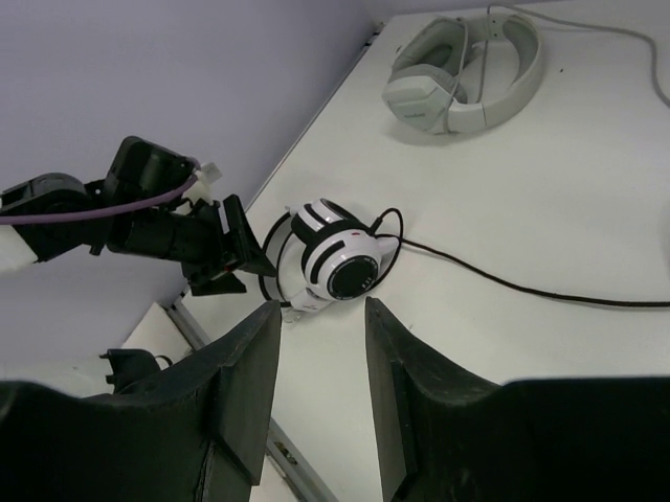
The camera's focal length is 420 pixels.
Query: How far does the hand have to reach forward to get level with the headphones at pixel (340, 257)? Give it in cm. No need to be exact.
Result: 21 centimeters
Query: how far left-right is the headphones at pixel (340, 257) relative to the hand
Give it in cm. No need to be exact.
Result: right: 1 centimeter
